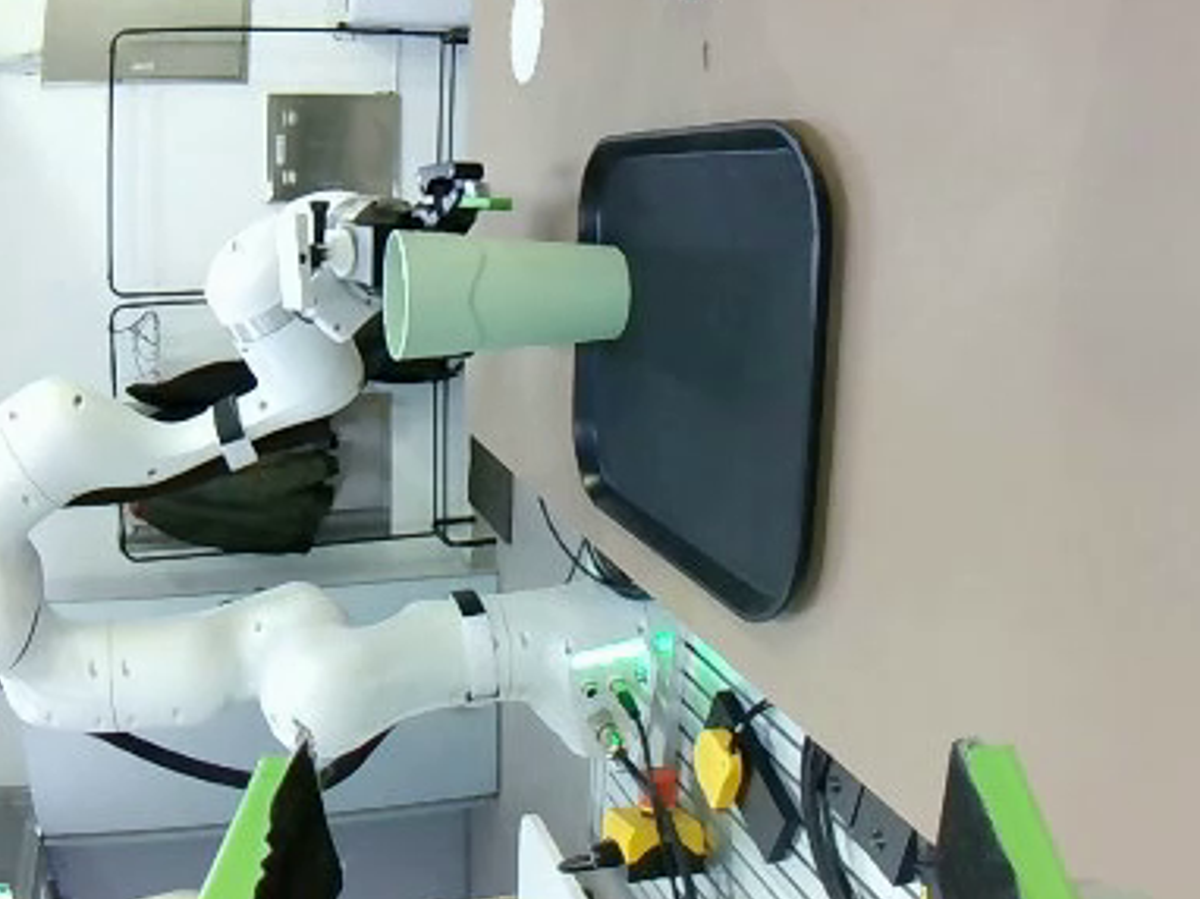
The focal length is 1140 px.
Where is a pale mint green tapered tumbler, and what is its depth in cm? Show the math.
Location: (457, 290)
Edges: (384, 297), (629, 297)
Apparent size = 629 − 384 = 245 px
Actual size ≈ 16.5 cm
Depth = focal length × actual size ÷ apparent size = 1140 × 16.5 ÷ 245 = 76.8 cm
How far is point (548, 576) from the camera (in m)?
3.923
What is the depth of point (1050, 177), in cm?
38.6
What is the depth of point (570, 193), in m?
0.886
